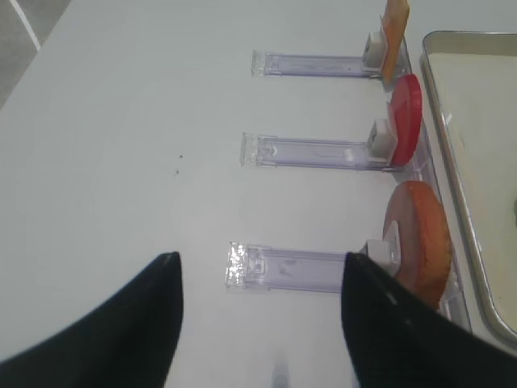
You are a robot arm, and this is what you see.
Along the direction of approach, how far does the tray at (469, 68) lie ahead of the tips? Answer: approximately 334 mm
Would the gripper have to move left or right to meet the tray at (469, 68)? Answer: right
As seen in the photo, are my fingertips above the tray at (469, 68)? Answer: no
